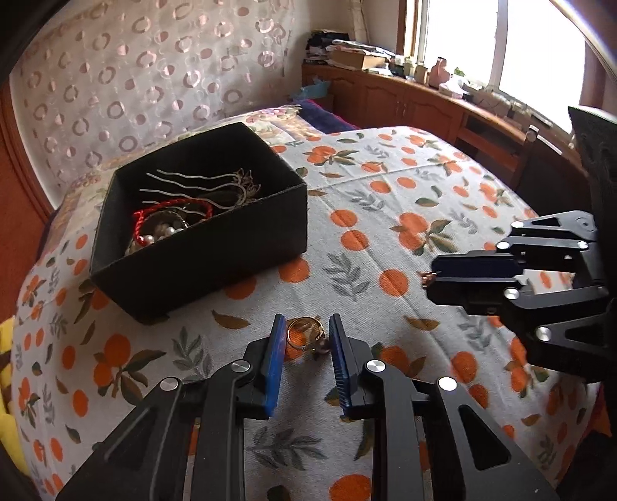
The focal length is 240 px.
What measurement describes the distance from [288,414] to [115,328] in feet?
0.430

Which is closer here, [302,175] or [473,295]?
[473,295]

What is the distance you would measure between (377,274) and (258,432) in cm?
12.0

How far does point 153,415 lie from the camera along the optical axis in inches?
2.01

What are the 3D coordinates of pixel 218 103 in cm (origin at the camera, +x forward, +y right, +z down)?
(151.6, -72.9, -130.0)

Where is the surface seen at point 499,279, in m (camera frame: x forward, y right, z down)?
(0.089, 0.095, 0.008)

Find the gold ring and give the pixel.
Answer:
(302,332)

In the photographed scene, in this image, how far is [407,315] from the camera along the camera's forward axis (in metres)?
0.135

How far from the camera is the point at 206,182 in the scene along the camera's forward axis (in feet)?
0.576

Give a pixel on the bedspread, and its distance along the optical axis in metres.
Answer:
[385,238], 0.173 metres

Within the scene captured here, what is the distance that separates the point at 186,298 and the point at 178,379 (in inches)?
2.93

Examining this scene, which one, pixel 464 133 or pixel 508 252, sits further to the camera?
pixel 464 133

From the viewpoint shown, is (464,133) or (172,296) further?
(464,133)

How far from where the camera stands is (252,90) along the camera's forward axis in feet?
5.118

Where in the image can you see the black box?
(200, 227)

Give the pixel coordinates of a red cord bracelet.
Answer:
(174, 213)

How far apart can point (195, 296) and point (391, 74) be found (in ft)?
5.883

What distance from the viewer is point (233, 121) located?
40.01 inches

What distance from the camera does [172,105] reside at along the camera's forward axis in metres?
1.309

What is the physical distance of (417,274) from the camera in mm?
153

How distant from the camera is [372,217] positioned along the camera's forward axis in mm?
186
